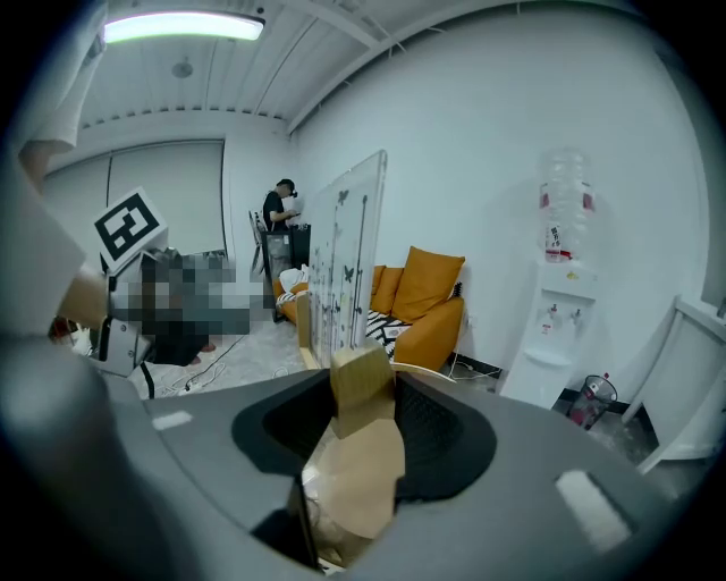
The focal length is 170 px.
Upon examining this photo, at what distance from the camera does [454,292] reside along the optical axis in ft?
3.324

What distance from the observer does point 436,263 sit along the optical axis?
98.4 cm

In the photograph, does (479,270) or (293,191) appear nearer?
(479,270)

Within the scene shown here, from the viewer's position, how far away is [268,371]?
1092 mm

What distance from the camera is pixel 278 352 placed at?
1314mm

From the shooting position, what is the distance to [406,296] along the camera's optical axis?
106.1 centimetres

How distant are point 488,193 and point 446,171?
0.961ft

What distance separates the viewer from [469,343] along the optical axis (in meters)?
1.008

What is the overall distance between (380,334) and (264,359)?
1.012m

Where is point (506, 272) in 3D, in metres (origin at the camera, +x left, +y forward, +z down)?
(-0.767, 0.780, -0.078)

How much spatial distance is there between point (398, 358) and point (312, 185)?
7.149 feet

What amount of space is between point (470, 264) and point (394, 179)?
81.8 cm

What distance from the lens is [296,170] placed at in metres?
2.166

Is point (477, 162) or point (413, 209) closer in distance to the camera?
point (477, 162)

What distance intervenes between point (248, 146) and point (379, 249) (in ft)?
7.867

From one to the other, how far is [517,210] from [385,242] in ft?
3.016

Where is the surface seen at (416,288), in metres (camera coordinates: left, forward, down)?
(-0.313, 1.023, 0.010)

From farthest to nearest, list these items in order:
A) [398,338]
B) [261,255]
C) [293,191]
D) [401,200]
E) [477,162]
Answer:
[293,191] → [261,255] → [401,200] → [477,162] → [398,338]

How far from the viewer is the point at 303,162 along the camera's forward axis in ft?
6.563

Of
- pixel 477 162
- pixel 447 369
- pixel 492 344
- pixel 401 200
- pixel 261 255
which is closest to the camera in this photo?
pixel 477 162

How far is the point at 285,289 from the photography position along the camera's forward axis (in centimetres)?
165.6

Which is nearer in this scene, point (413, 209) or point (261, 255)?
point (413, 209)

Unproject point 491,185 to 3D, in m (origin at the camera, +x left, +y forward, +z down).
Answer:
(-0.686, 0.728, -0.554)
